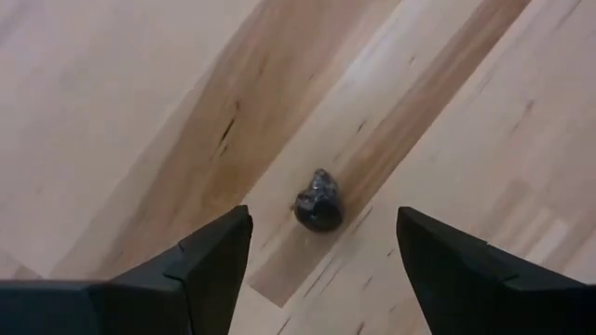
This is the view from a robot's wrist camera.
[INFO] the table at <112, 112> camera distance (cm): 12.0
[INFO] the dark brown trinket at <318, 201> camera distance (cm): 12.3
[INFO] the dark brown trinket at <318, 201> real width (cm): 2.0
